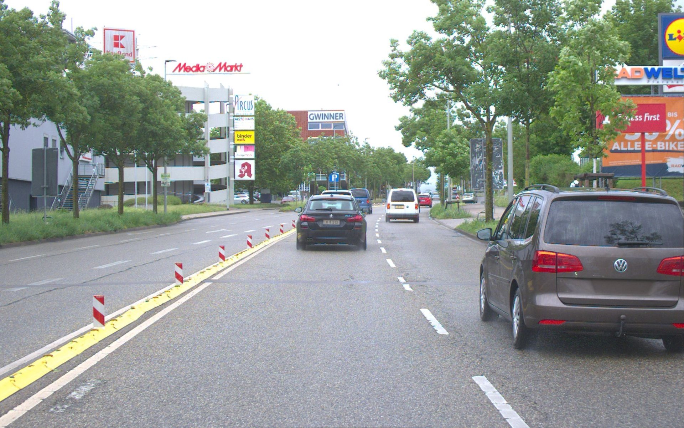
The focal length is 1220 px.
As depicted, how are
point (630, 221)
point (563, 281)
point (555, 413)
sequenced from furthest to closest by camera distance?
point (630, 221)
point (563, 281)
point (555, 413)

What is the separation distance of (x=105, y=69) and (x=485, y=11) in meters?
20.8

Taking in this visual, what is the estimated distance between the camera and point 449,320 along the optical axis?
14406mm

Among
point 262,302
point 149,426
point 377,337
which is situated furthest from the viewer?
point 262,302

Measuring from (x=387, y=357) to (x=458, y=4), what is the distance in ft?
109

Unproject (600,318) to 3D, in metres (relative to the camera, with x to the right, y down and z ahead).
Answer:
(2.28, 0.95, 10.70)

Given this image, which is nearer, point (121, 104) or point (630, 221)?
point (630, 221)

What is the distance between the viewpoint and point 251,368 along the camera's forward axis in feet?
34.1

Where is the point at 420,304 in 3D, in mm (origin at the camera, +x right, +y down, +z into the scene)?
(1093, 1264, 16483)

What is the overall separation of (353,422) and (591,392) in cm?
222

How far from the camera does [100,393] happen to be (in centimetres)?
916

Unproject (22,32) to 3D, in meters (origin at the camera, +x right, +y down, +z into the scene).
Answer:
(-12.02, -6.65, 46.23)

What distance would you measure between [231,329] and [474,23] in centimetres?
3174

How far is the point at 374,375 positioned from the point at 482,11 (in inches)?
1376

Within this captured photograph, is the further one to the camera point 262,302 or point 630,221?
point 262,302

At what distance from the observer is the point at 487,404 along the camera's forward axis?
875cm

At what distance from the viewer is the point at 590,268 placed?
1084 centimetres

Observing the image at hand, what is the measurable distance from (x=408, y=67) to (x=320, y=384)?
124 ft

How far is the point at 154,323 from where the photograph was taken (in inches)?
543

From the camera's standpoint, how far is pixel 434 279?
21.2 meters

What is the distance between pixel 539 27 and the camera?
35533 millimetres

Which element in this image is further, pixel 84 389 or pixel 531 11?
pixel 531 11

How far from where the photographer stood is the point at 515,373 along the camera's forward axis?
10.2 m
